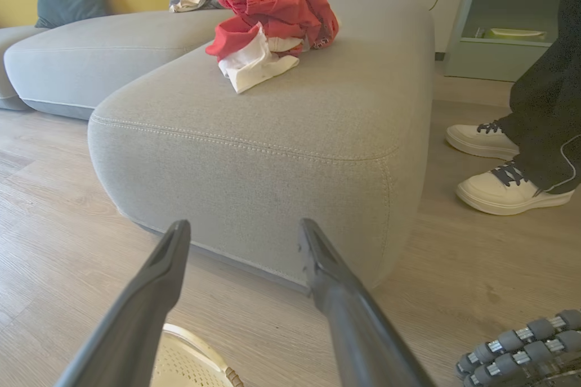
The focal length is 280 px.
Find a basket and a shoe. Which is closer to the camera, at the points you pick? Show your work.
Basket: pixel (195, 380), depth ~ 42.5 cm
Shoe: pixel (498, 192), depth ~ 63.0 cm
Compare the depths: 42.5 < 63.0
Answer: basket
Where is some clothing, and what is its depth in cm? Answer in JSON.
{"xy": [558, 125], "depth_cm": 53.6}
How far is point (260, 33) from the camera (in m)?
0.377
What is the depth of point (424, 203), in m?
0.704
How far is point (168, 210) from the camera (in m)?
0.481
